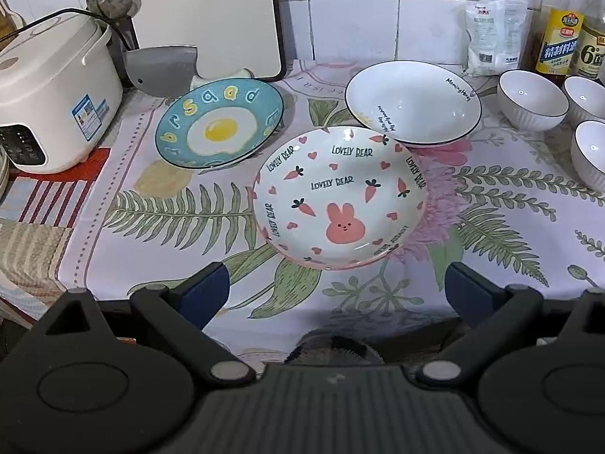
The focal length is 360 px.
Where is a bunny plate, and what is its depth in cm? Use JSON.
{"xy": [341, 194], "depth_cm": 43.8}
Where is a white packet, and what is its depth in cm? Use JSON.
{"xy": [494, 21], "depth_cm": 52.4}
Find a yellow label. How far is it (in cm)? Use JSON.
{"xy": [564, 26], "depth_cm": 47.7}
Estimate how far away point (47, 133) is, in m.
0.420
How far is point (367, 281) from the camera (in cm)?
36.7
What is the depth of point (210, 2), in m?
0.510
